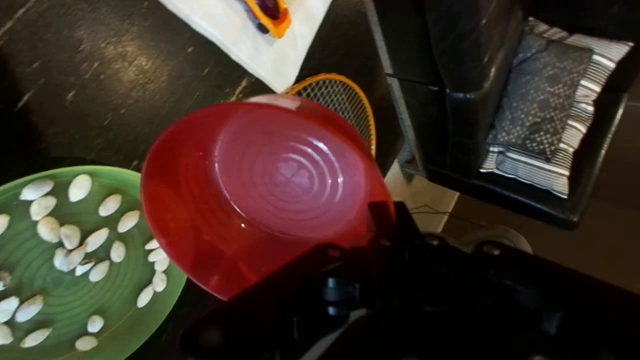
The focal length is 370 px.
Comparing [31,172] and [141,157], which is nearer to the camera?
[31,172]

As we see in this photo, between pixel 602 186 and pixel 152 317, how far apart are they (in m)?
2.607

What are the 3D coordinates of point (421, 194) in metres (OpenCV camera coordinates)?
(0.594, 0.074, 2.211)

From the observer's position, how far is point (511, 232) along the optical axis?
1.377 meters

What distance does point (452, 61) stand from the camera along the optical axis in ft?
3.308

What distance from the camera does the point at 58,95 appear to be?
0.763 ft

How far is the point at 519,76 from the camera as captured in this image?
134.9 cm

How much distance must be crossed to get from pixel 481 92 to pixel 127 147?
1.063 metres

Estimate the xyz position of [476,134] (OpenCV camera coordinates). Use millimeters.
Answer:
(532, -166, 1273)

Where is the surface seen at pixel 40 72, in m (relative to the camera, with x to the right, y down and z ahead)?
(-0.170, -0.067, 0.221)

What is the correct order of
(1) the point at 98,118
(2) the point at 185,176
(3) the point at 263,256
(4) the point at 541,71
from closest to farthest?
(2) the point at 185,176 → (3) the point at 263,256 → (1) the point at 98,118 → (4) the point at 541,71

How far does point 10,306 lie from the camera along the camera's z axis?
0.816 ft

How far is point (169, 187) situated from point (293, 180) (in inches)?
2.40

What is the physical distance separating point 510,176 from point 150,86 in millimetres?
1496

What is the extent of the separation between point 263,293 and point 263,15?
0.288 meters

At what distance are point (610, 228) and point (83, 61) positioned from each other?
273.2 centimetres

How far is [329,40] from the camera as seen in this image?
1.414ft

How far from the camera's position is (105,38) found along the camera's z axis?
243 mm

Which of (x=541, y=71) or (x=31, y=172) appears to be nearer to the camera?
(x=31, y=172)

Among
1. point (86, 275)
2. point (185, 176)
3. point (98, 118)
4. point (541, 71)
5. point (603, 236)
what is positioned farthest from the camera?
point (603, 236)

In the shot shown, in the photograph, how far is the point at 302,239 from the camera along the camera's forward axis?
0.211m

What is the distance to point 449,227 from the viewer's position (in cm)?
261.5

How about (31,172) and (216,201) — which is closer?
(216,201)
